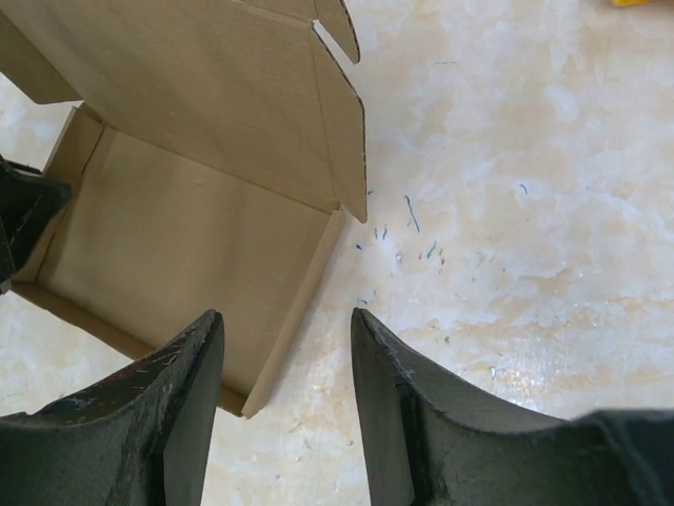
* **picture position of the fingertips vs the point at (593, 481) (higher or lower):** Higher
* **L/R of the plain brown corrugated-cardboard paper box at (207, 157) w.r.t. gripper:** Left
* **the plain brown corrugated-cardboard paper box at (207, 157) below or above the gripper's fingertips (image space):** Above
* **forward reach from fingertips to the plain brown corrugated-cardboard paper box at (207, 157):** 0.163 m
